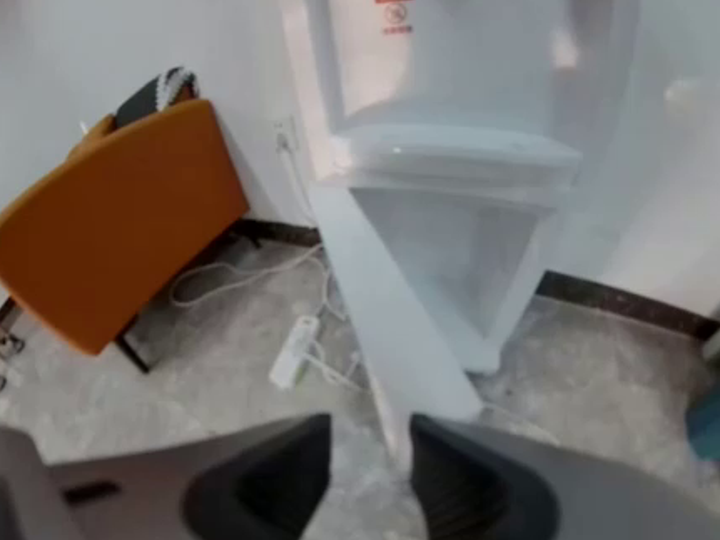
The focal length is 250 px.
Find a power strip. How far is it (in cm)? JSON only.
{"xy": [286, 370], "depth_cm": 53.9}
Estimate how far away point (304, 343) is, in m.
0.582
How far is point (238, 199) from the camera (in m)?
0.771
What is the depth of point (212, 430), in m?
0.477
